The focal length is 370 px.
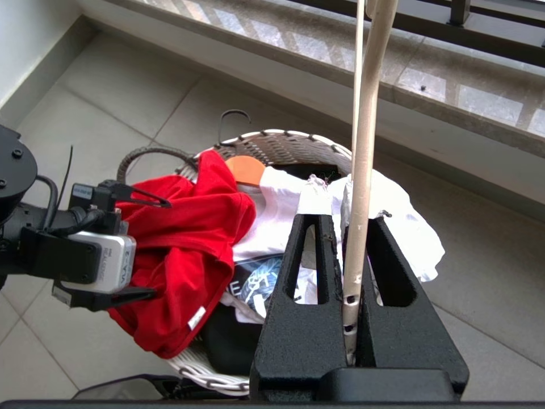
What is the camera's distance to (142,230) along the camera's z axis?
1.449ft

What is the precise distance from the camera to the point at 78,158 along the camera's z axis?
1.203m

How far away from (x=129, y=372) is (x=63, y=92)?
100.3cm

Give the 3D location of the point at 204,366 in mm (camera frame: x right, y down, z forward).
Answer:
(-84, 204, 471)

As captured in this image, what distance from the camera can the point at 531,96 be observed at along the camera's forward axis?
0.460 m

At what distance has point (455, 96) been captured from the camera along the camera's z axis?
0.504 m

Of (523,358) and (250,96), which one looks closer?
(523,358)

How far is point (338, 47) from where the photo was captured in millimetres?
611

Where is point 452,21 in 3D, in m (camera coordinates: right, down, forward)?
(0.246, -0.250, 0.480)

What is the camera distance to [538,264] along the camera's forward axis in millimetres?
616

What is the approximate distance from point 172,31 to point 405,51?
0.612 metres

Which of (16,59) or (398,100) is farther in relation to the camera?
(16,59)

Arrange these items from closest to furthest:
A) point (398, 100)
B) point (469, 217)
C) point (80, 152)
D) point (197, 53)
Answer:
point (398, 100)
point (469, 217)
point (197, 53)
point (80, 152)

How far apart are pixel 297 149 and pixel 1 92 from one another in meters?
1.244

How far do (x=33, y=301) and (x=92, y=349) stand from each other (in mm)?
258

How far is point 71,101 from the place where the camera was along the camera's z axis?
4.326 feet

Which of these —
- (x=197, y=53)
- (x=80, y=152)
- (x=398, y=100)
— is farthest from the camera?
(x=80, y=152)

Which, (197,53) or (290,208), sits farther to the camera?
(197,53)

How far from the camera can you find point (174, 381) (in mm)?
582

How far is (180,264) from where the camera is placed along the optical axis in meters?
0.427

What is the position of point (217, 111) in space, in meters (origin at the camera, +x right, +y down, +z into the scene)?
(-0.150, -0.259, 1.045)

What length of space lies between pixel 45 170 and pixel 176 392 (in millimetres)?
988

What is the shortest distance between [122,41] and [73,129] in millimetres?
352
